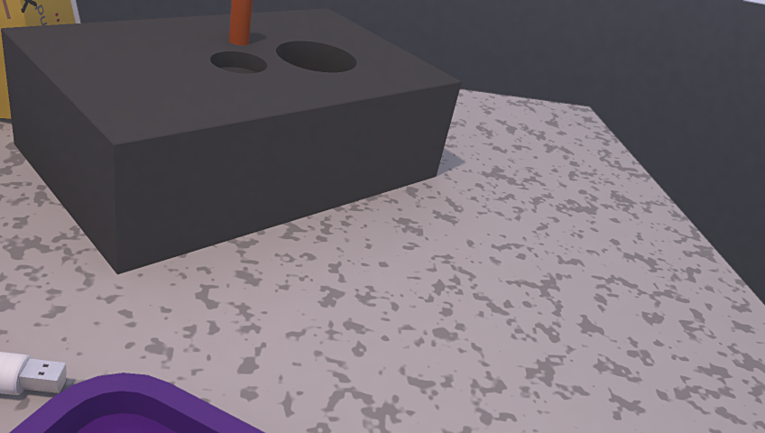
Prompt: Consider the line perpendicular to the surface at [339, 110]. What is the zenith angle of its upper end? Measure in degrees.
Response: 90

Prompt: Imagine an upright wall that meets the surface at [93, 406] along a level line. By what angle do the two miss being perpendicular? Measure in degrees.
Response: 90

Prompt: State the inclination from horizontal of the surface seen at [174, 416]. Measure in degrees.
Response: 90

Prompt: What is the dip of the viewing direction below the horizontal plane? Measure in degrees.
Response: 32

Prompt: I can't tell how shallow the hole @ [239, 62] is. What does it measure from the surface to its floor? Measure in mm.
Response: 9

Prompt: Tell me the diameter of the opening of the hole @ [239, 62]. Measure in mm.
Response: 28

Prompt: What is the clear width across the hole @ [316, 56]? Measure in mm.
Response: 44

